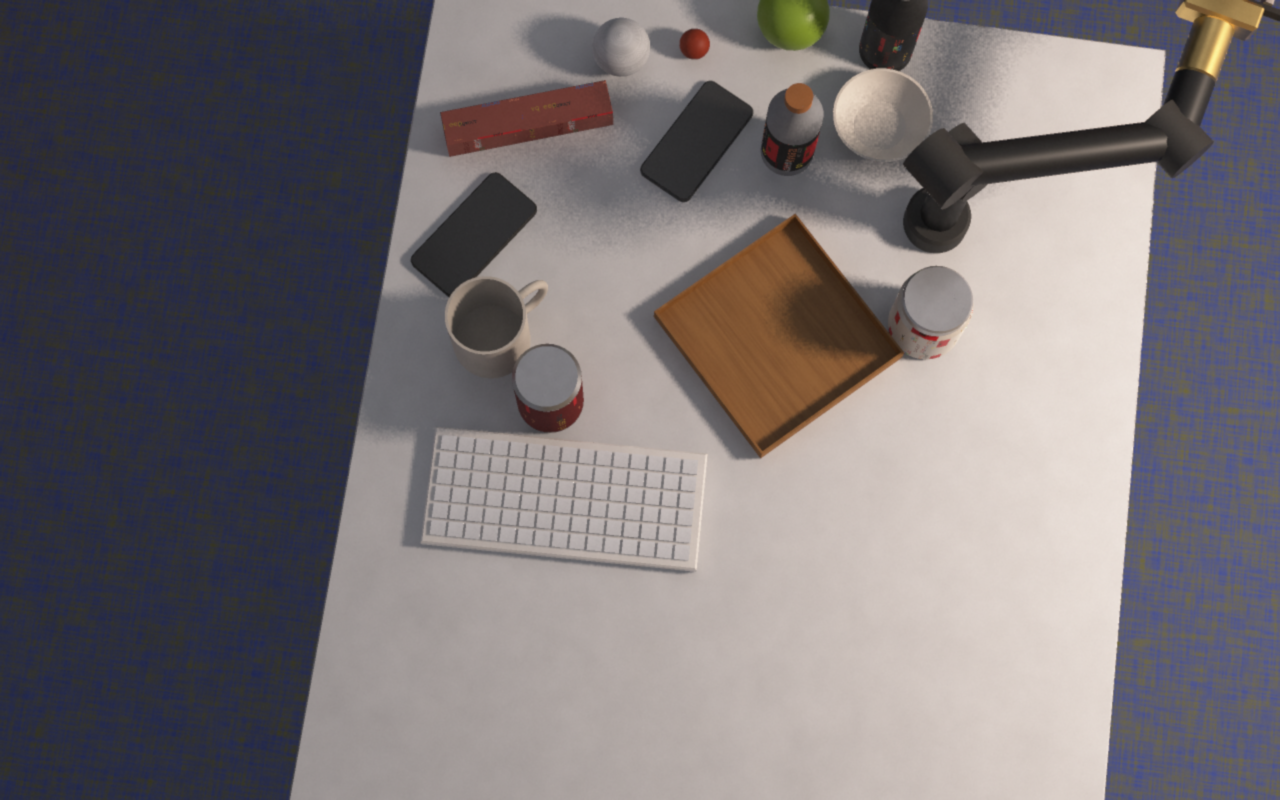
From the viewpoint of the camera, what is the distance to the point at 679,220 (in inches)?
86.51

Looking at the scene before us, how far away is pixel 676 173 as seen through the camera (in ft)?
7.225

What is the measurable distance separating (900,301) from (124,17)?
1454 mm

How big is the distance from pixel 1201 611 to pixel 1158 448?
9.50 inches

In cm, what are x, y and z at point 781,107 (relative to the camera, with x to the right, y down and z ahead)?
(15.3, -31.6, 208.6)

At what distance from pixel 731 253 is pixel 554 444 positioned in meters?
0.300

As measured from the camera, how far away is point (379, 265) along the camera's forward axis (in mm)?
2856

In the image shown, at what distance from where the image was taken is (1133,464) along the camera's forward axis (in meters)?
2.792

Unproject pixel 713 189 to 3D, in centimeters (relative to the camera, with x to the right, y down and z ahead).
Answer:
(8.4, -24.1, 220.6)

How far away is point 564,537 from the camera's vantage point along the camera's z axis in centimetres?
209.2

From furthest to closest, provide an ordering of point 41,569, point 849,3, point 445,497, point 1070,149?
point 849,3
point 41,569
point 445,497
point 1070,149

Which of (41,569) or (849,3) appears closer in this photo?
(41,569)

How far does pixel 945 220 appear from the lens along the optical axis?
212.2cm

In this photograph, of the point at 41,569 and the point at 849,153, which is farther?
the point at 41,569

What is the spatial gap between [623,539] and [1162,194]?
1221mm

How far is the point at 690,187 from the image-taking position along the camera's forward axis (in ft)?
7.212

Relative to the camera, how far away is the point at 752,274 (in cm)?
217.9
